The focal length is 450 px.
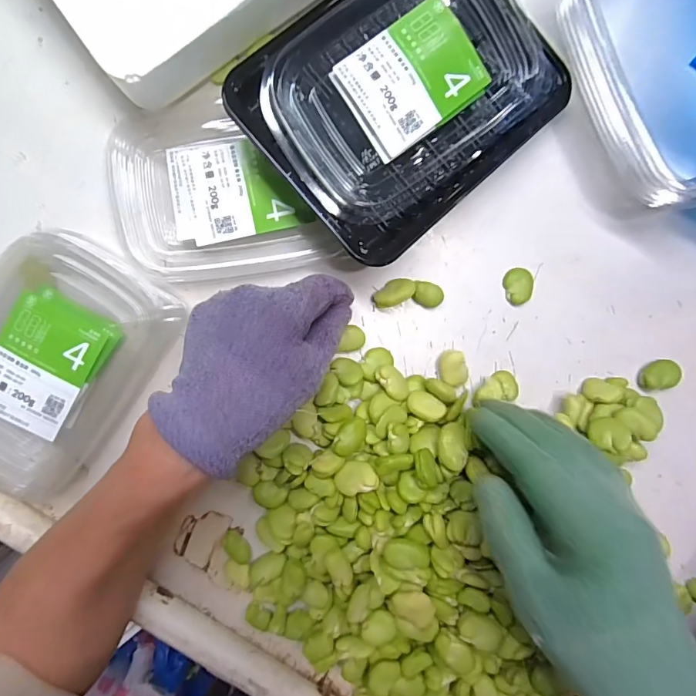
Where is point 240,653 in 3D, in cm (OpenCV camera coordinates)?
(-7.3, 20.2, 30.1)

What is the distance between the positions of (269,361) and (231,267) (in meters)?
0.113

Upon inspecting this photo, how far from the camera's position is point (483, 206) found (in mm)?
309

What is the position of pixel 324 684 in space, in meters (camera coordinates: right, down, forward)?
(-0.018, 0.235, 0.326)

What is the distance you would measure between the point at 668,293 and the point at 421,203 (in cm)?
18.6

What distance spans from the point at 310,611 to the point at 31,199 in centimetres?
34.5

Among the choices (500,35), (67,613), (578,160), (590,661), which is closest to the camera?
(590,661)

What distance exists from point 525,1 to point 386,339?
24.2 centimetres

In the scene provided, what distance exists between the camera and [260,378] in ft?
0.715

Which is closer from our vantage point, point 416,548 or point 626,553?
point 626,553

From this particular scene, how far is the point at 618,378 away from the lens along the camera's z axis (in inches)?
12.60

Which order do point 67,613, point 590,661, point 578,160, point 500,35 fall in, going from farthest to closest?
point 578,160 > point 500,35 > point 67,613 > point 590,661

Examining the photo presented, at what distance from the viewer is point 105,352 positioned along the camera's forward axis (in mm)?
277

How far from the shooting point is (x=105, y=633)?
10.14 inches

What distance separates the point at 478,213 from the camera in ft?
1.014

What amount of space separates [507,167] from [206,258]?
0.703ft

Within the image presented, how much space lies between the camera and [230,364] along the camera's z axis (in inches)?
8.55

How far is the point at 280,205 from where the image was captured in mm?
284

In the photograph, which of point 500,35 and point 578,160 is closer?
point 500,35

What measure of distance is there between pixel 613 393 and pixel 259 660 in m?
0.294

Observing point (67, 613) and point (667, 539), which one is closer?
point (67, 613)

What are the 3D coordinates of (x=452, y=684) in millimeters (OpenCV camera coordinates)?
(66, 220, 313)

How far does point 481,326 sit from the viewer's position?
0.317 m
